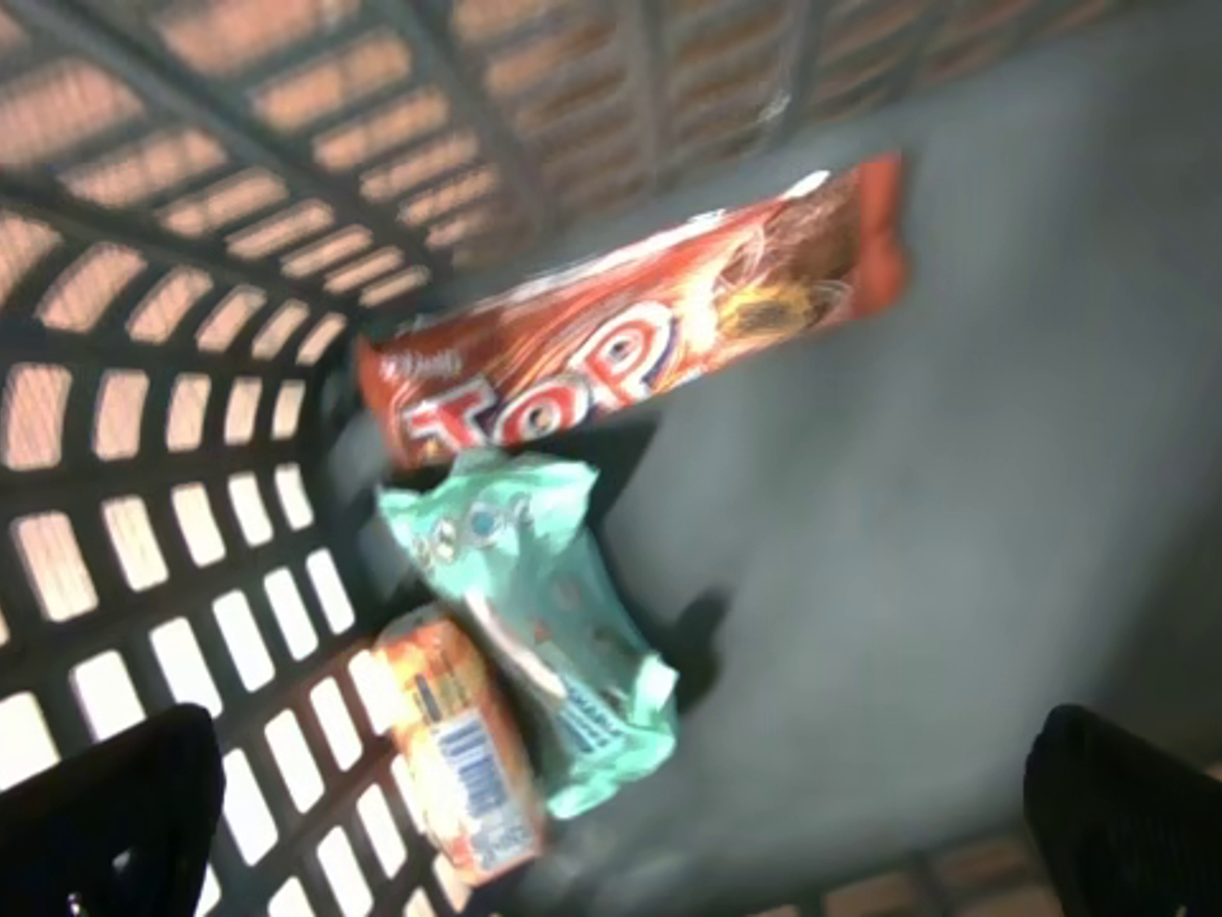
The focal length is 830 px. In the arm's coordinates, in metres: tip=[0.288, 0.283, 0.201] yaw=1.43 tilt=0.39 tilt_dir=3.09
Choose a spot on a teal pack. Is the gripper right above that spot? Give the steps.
Teal pack: pixel (495, 538)
Spot straight below the gripper: (638, 521)
Offset right in the image ≈ -0.041 m
Offset up in the image ≈ 0.000 m
Image right, in the arm's axes = (cos(yaw), sin(yaw)) = (cos(1.43), sin(1.43)) = (0.140, 0.990)
Image up, in the arm's axes = (-sin(yaw), cos(yaw)) = (-0.990, 0.140)
Move = offset right × image right + offset up × image up = -0.041 × (0.140, 0.990) + 0.000 × (-0.990, 0.140) = (-0.006, -0.041) m
Target = tip + move = (0.288, 0.283) + (-0.006, -0.041) = (0.282, 0.242) m
Distance to move = √((-0.006)² + (-0.041)²) = 0.041 m
Lined up (within 0.02 m)? 0.041 ≥ 0.02, so no
